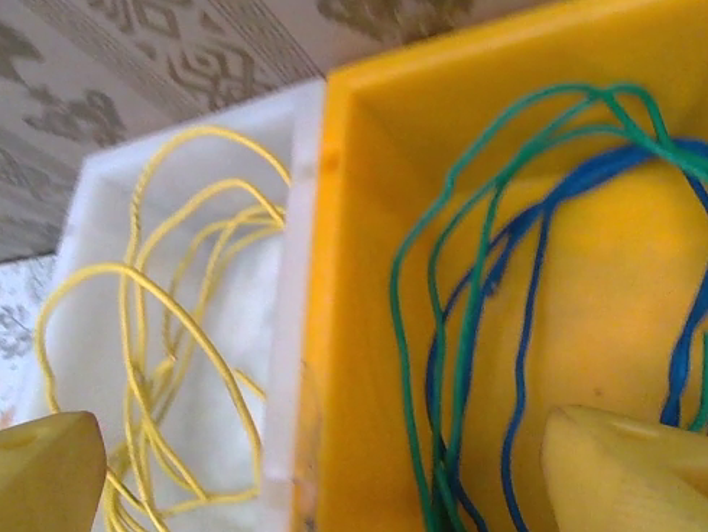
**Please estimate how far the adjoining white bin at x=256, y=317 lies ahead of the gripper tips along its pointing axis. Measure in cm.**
About 14.8 cm, forward only.

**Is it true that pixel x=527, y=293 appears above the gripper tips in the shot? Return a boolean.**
True.

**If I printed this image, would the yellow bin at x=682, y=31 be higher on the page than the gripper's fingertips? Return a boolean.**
True.

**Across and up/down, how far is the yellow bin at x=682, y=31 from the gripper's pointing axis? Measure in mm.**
The in-plane displacement from the gripper axis to the yellow bin at x=682, y=31 amounts to 93 mm right and 56 mm up.

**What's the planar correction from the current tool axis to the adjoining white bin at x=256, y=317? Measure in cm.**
The gripper should go 2.8 cm left and 7.8 cm down.

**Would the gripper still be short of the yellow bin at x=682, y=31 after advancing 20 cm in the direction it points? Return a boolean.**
False

